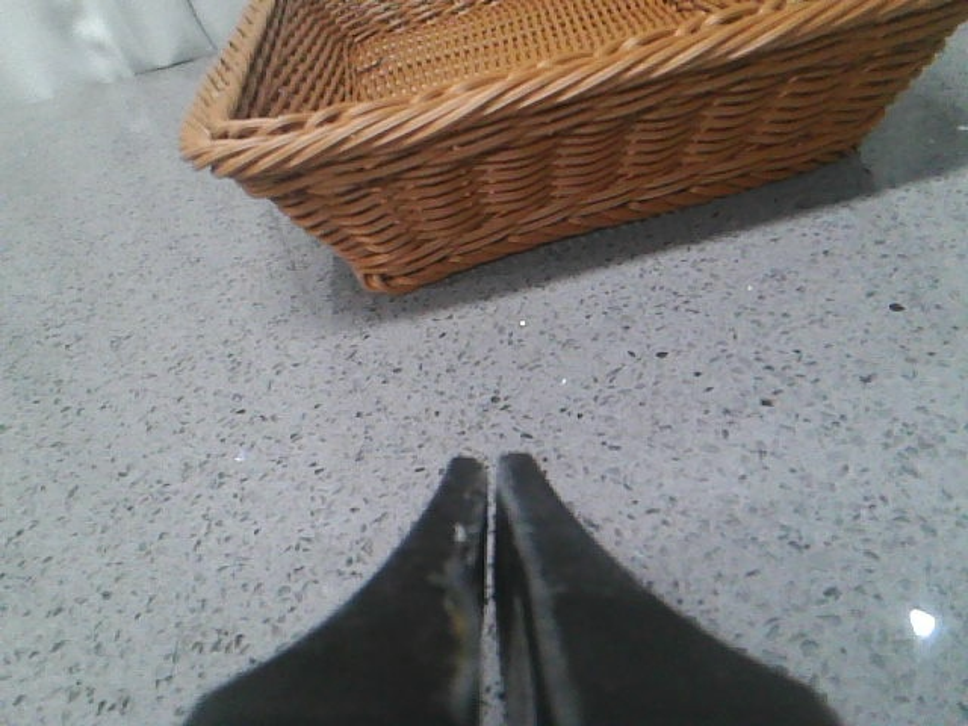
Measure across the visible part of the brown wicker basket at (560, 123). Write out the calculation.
Actual size ≈ 20.3 cm
Edges: (182, 146), (856, 146)
Size in pixels = 856 − 182 = 674 px
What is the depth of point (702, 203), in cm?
24.6
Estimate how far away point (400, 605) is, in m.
0.070
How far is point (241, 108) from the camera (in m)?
0.232
